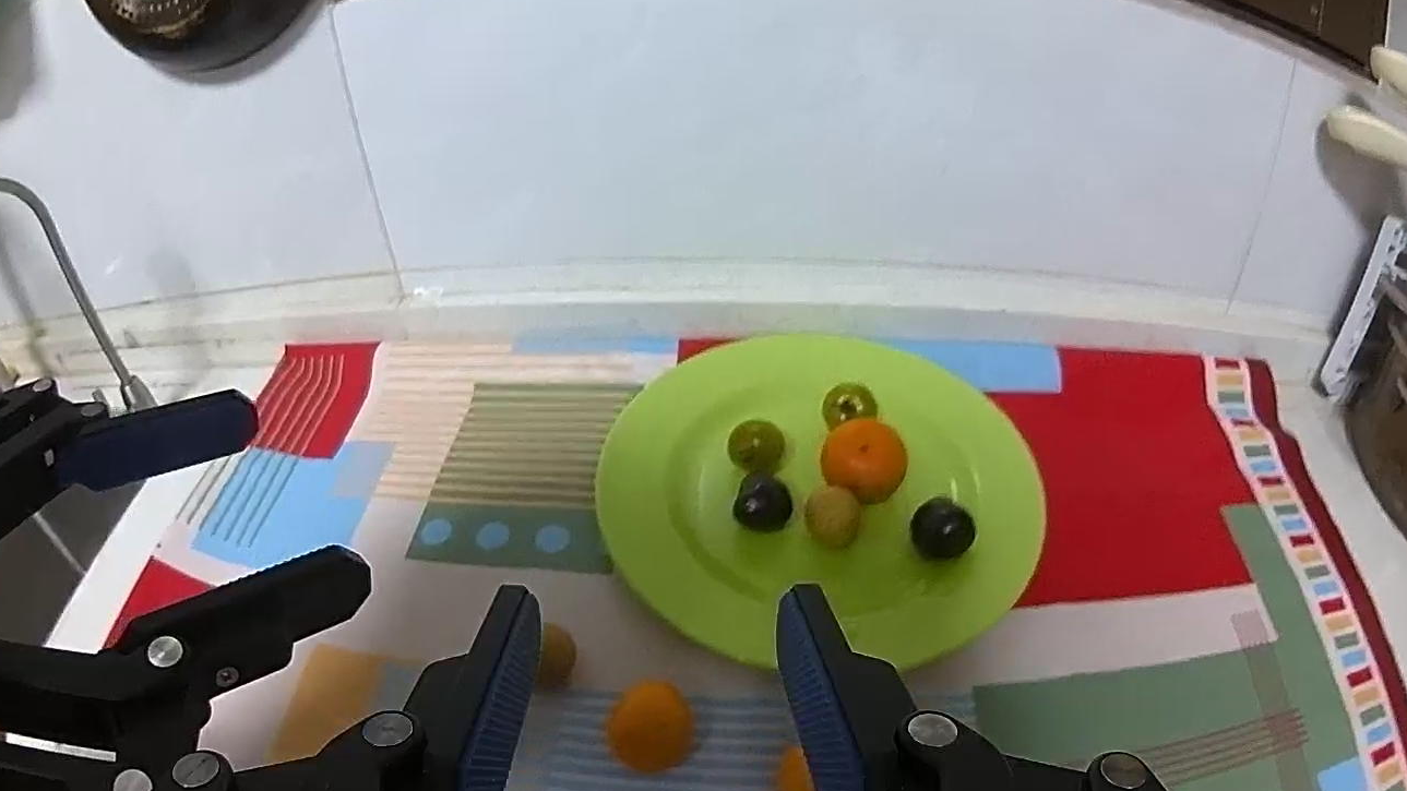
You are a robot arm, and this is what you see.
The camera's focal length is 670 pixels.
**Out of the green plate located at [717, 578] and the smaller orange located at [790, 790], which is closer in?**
Pretty sure it's the smaller orange.

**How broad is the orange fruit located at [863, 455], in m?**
Roughly 0.041 m.

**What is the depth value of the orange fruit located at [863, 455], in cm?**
Looks like 29.8 cm.

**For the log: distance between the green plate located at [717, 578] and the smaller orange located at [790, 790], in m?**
0.103 m or so.

